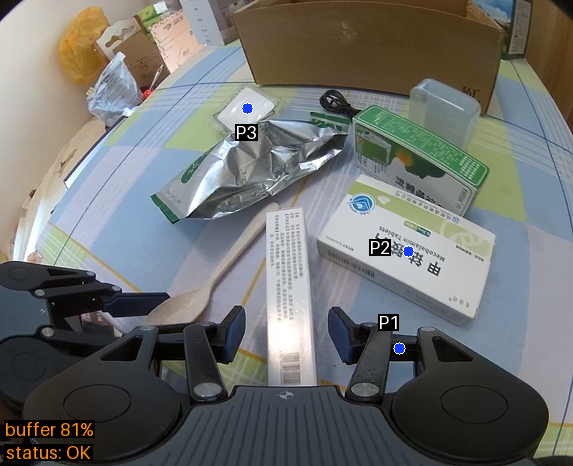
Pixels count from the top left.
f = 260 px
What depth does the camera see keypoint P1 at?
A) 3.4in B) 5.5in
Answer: A)
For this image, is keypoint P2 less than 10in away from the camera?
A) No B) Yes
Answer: B)
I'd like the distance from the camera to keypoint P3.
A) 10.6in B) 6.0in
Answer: A)
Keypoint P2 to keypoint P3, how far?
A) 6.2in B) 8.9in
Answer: B)
